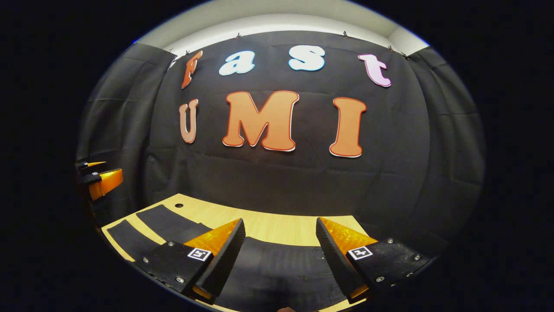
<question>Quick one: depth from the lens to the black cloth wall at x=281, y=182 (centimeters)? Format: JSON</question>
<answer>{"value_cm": 67.4}</answer>
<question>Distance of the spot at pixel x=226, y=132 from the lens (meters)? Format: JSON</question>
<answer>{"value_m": 0.667}</answer>
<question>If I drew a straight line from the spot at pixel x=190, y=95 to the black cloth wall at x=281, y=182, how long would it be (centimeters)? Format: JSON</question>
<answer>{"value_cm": 81.6}</answer>
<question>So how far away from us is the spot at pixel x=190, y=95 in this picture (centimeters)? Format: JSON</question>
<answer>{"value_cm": 66.3}</answer>
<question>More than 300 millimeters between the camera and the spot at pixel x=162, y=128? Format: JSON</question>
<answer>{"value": true}</answer>
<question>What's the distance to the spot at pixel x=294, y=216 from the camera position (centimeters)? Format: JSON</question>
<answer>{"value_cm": 68.3}</answer>
